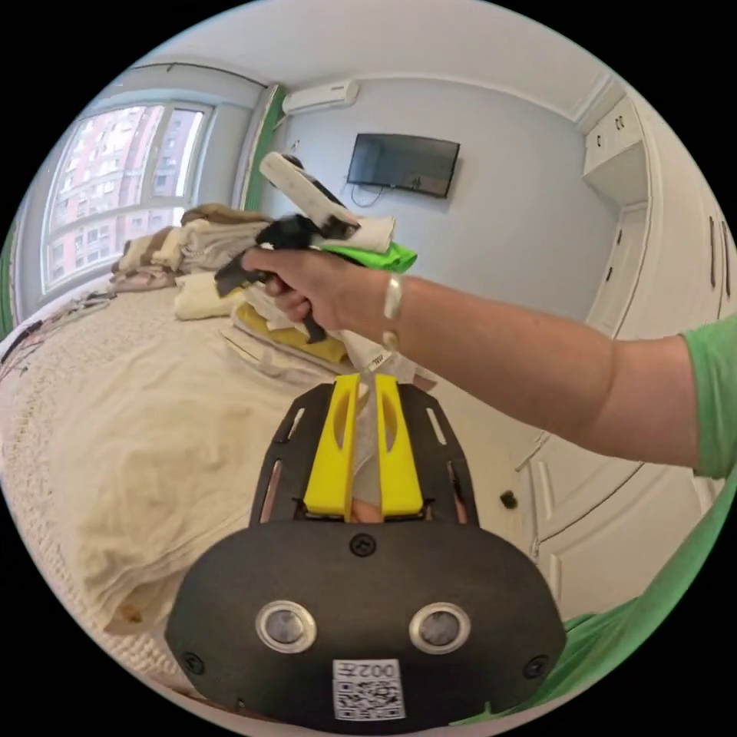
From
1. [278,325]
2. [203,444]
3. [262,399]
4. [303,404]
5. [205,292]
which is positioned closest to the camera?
[303,404]

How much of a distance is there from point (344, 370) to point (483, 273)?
1816 millimetres

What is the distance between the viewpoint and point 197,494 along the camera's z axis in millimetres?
169

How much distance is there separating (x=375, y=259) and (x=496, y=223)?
1.663m

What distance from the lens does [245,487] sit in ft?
0.668

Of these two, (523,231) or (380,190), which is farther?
(380,190)

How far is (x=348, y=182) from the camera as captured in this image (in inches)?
61.82

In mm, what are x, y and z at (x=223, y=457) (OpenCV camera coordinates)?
(-179, 96, 216)

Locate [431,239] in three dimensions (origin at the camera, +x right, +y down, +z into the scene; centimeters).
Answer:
(52.8, -119.8, 164.5)

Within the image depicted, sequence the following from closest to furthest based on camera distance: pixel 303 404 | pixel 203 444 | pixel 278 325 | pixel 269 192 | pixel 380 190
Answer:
pixel 303 404, pixel 203 444, pixel 278 325, pixel 380 190, pixel 269 192

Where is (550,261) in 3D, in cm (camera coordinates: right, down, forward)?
(150.5, -97.0, 130.1)

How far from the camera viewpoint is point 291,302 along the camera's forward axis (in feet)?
0.681

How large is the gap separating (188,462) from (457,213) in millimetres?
2161

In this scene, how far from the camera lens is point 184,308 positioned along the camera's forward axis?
16.31 inches

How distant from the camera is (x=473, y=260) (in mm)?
1599

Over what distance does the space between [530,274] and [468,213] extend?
73.2 centimetres

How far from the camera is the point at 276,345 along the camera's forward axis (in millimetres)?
394

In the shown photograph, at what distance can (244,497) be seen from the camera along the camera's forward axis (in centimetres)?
19.6

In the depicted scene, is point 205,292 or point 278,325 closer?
point 278,325

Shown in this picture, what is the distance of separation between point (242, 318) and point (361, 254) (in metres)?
0.320

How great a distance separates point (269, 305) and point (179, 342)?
0.758ft

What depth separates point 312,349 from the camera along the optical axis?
38.1cm

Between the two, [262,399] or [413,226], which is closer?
[262,399]
